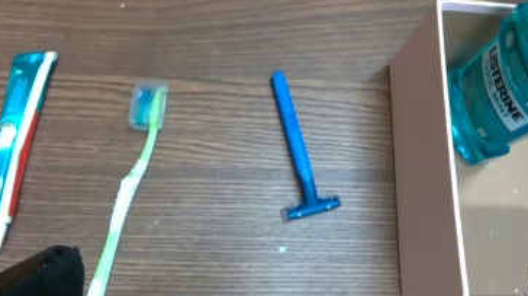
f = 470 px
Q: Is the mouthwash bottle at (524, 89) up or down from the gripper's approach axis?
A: It's down.
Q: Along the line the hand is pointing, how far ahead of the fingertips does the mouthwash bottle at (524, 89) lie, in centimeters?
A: Looks like 17.3 cm.
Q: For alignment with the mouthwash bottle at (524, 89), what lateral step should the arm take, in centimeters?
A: 12.5 cm to the right or so.
